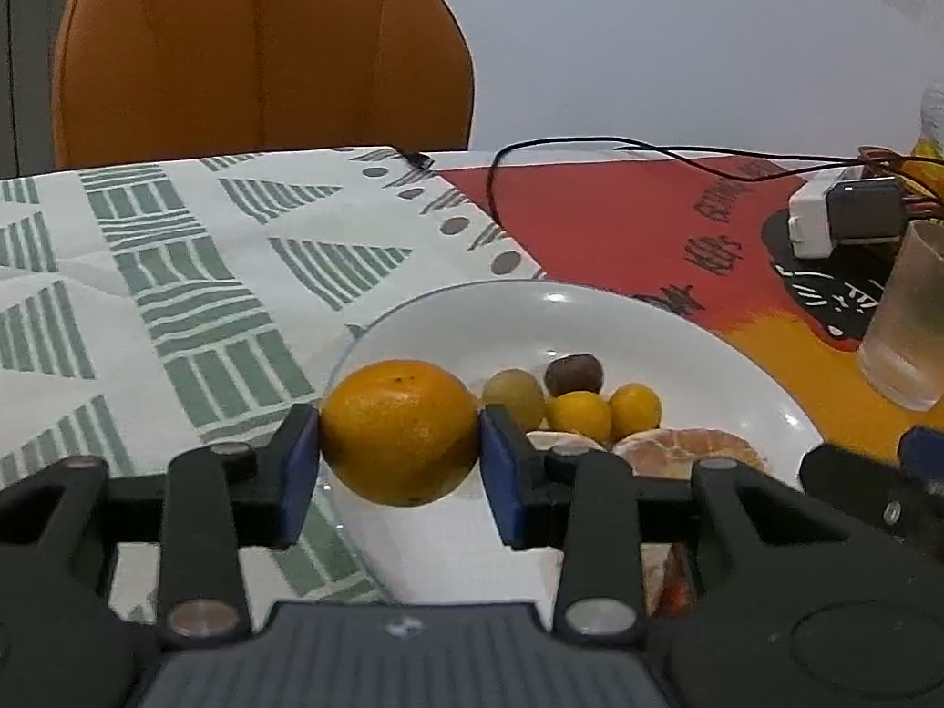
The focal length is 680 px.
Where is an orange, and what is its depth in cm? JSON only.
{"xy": [401, 437], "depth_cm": 13.5}
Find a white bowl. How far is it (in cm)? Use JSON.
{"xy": [436, 552], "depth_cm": 21.0}
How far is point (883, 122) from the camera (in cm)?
59.5
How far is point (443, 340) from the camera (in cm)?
27.7
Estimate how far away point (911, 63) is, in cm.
54.9
